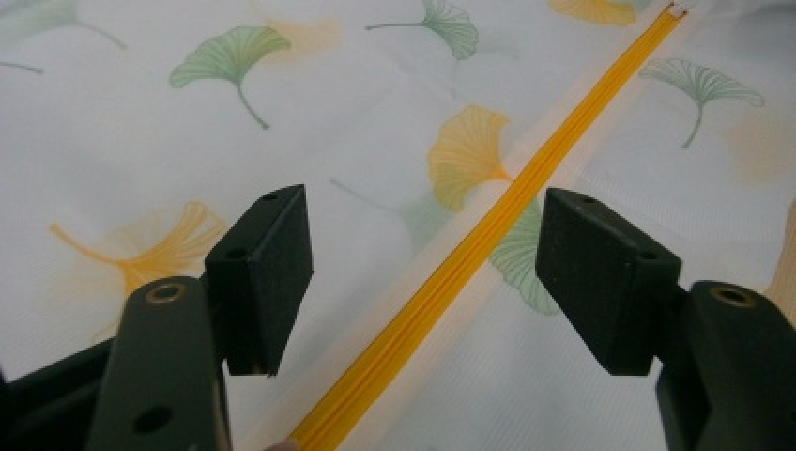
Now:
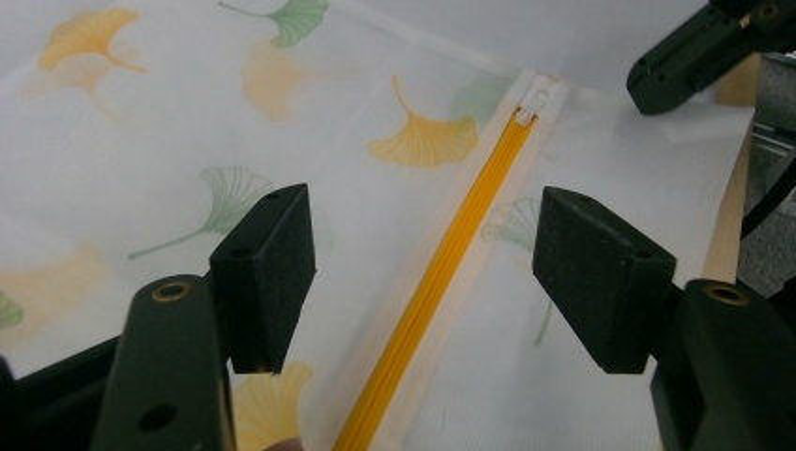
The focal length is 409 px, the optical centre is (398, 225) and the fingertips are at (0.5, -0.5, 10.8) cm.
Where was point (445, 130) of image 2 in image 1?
[611, 7]
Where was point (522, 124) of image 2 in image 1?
[674, 15]
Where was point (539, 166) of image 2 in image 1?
[684, 50]
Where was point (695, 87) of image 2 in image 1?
out of view
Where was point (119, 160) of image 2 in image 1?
out of view
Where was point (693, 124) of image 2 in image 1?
out of view
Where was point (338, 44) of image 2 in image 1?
out of view
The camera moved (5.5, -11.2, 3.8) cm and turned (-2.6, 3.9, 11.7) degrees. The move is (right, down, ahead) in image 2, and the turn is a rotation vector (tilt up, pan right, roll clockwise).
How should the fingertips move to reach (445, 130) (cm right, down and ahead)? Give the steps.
In image 1: (611, 7)
Lens distortion: small
Corrected for the turn = (611, 7) rotated by (2.6, -3.9, -11.7) degrees = (533, -47)
Parallax in y = -47 - 130 = -177 px
Pixels from centre = -47 - 225 = -272 px
Depth = (focal length * move down - pixels from centre * move ahead) / parallax = (409 * (-11.2) - (-272) * 3.8) / (-177) = (-4580.8 - (-1033.6)) / (-177) = -3547.2 / (-177) = 20.0 cm
Right of the camera = (x - centre x) * depth / focal length = (445 - 398) * 20.0 / 409 = 2.3 cm
Down from the camera = (y - centre y) * depth / focal length = (130 - 225) * 20.0 / 409 = -4.6 cm
Offset = (right, down, depth) - fingertips = (2.3, -4.6, 20.0) - (0.5, -0.5, 10.8) = (1.8, -4.1, 9.2) cm
Would closing now pinch that exact spot? no
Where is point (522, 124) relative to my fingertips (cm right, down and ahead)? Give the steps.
In image 1: (674, 15)
Lens distortion: small
Corrected for the turn = (674, 15) rotated by (2.6, -3.9, -11.7) degrees = (593, -49)
Parallax in y = -49 - 124 = -173 px
Pixels from centre = -49 - 225 = -274 px
Depth = (focal length * move down - pixels from centre * move ahead) / parallax = (409 * (-11.2) - (-274) * 3.8) / (-173) = (-4580.8 - (-1041.2)) / (-173) = -3539.6 / (-173) = 20.5 cm
Right of the camera = (x - centre x) * depth / focal length = (522 - 398) * 20.5 / 409 = 6.2 cm
Down from the camera = (y - centre y) * depth / focal length = (124 - 225) * 20.5 / 409 = -5.1 cm
Offset = (right, down, depth) - fingertips = (6.2, -5.1, 20.5) - (0.5, -0.5, 10.8) = (5.7, -4.6, 9.7) cm
Would closing now pinch that exact spot? no
